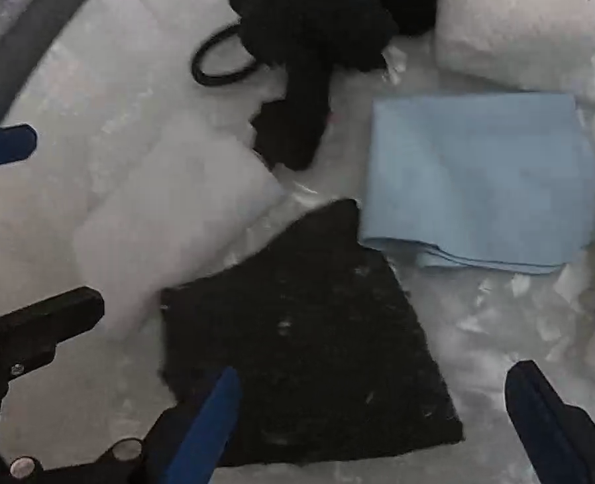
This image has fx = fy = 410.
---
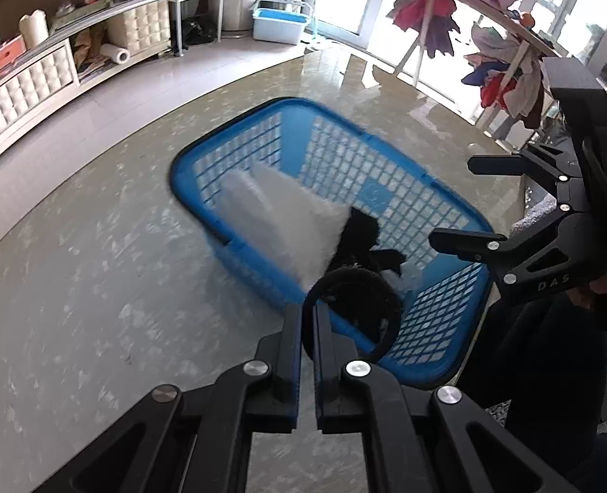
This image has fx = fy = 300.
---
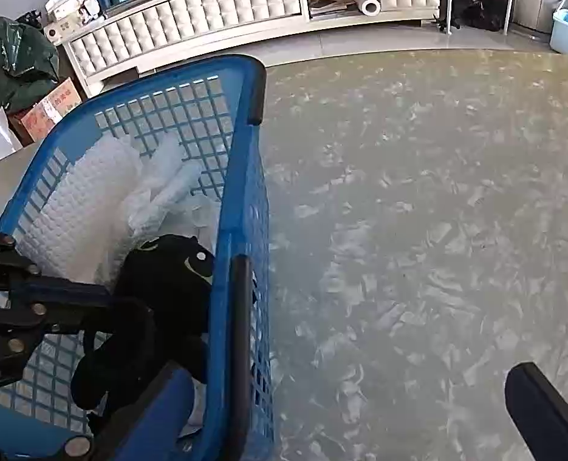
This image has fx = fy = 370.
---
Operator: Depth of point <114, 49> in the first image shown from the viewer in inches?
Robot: I'd say 10.9 in.
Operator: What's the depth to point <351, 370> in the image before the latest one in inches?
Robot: It's roughly 3.0 in from the lens.
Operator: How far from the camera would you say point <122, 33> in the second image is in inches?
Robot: That's 38.6 in.
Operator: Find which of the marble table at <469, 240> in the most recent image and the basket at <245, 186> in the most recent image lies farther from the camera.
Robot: The marble table, it's more distant.
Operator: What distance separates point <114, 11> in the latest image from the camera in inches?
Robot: The depth is 50.2 in.
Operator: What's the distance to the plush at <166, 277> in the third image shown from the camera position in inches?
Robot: Roughly 7.1 in from the viewpoint.
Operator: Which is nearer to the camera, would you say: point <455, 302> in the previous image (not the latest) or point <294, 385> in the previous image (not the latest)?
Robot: Point <294, 385> in the previous image (not the latest) sits closer.
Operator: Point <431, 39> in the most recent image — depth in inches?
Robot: The depth is 51.7 in.
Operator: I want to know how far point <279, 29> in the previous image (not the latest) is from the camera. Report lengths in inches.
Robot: Somewhere near 55.0 in.
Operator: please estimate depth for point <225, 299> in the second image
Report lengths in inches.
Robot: That's 11.4 in.
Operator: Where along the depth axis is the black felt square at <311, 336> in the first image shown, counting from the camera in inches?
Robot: Roughly 5.7 in.
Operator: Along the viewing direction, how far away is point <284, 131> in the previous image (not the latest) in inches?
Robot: It's about 11.3 in away.
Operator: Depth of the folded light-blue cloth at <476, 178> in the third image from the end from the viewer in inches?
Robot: About 5.7 in from the camera.
